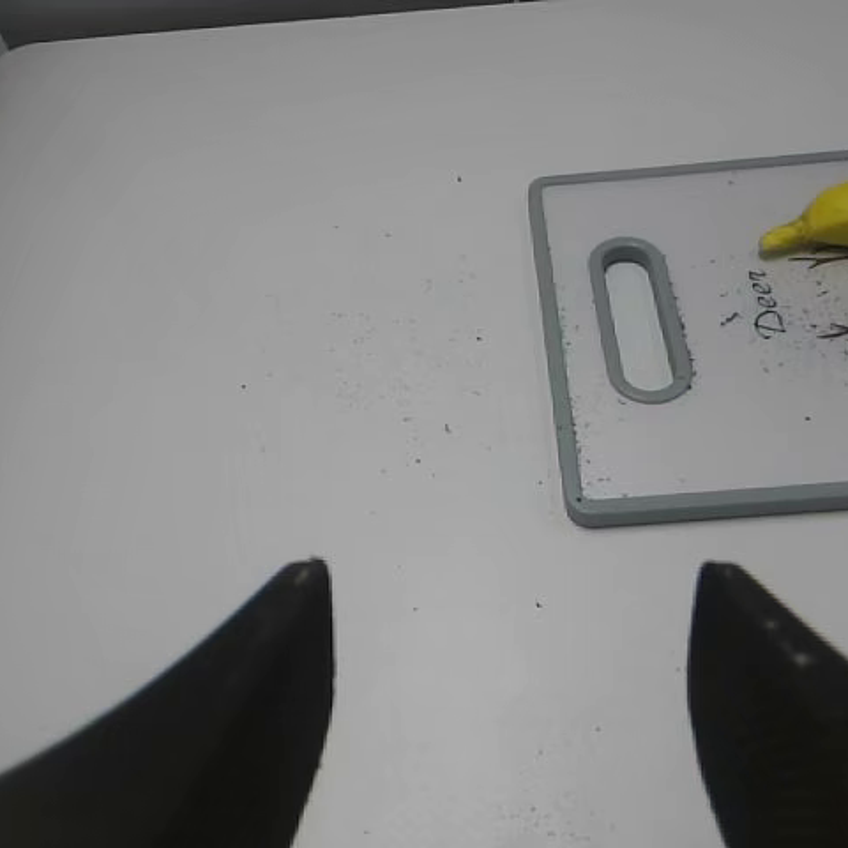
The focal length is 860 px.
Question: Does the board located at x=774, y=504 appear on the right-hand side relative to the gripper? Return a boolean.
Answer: True

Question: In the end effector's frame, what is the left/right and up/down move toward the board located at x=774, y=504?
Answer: Right 11.5 centimeters, down 9.9 centimeters

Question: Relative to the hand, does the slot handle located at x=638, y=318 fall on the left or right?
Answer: Right

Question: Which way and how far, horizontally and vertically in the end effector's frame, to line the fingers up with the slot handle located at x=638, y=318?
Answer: Right 6.8 centimeters, down 4.4 centimeters

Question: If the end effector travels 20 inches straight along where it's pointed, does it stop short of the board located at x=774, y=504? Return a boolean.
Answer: False

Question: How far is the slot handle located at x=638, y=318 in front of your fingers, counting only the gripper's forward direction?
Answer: 32.6 centimeters

